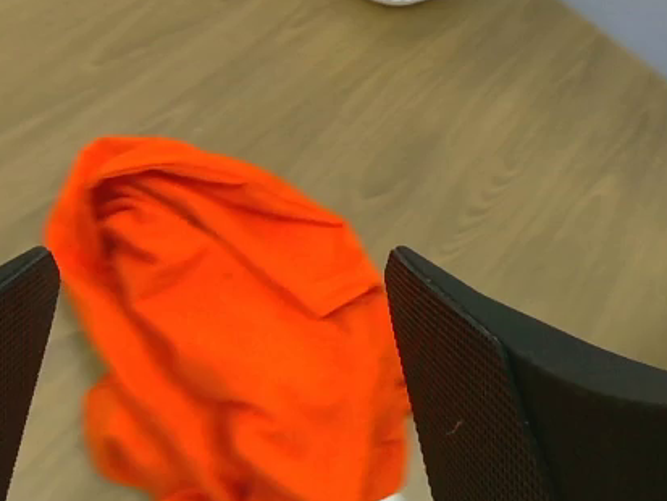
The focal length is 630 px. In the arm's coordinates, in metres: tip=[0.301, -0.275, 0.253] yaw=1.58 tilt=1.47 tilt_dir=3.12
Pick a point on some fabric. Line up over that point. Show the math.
Fabric: at (247, 403)
Going straight down, the gripper lands at: (123, 440)
Error right in the picture ≈ 0.056 m
Error up in the picture ≈ 0.012 m
Picture right, in the arm's axes = (cos(yaw), sin(yaw)) = (cos(1.58), sin(1.58)) = (-0.009, 1.000)
Picture up, in the arm's axes = (-sin(yaw), cos(yaw)) = (-1.000, -0.009)
Move = error right * picture right + error up * picture up = 0.056 * (-0.009, 1.000) + 0.012 * (-1.000, -0.009) = (-0.013, 0.056) m
Goal = tip + move = (0.301, -0.275) + (-0.013, 0.056) = (0.288, -0.219) m
Distance to move = sqrt((-0.013)^2 + 0.056^2) = 0.057 m
Already lined up (within 0.02 m)? 0.057 >= 0.02, so no
